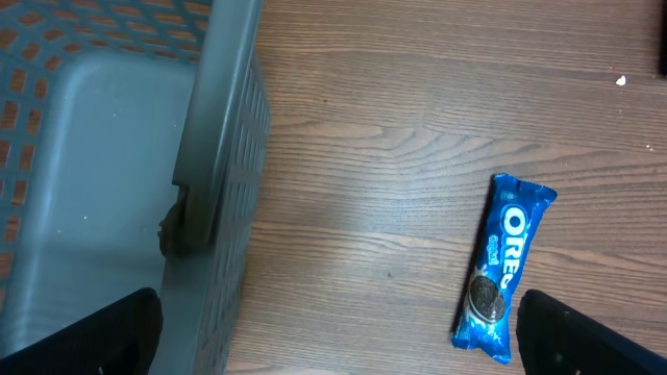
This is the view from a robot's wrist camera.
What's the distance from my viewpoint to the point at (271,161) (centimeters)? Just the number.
39.4
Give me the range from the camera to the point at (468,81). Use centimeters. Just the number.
40.1
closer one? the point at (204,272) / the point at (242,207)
point at (204,272)
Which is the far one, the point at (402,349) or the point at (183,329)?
point at (402,349)
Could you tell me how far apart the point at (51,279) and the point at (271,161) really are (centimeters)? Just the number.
28.1
